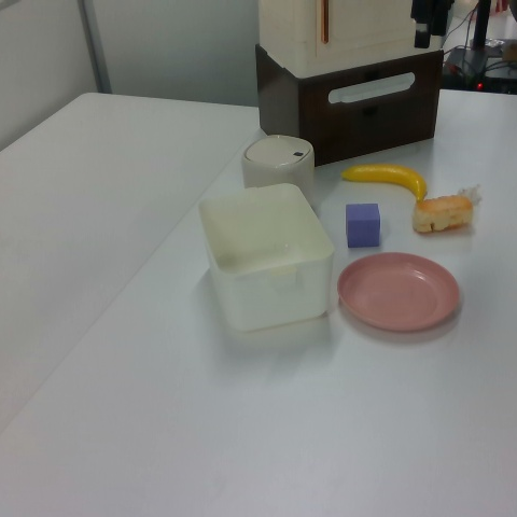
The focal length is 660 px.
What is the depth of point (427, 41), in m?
0.977
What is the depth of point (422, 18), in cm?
94.2
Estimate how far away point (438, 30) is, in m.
1.051
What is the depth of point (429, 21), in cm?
95.6
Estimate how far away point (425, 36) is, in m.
0.974
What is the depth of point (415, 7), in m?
0.940
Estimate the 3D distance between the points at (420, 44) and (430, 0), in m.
0.067
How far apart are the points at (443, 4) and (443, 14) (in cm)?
1.4
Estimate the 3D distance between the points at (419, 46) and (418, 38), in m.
0.016
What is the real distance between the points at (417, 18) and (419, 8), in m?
0.029
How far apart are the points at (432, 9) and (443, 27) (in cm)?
10.0
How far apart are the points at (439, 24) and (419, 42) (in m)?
0.100
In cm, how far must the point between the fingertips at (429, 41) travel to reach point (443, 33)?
4.5
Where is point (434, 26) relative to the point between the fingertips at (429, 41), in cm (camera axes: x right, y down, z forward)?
1.6, -3.3, 2.8
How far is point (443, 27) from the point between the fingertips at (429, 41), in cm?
4.7
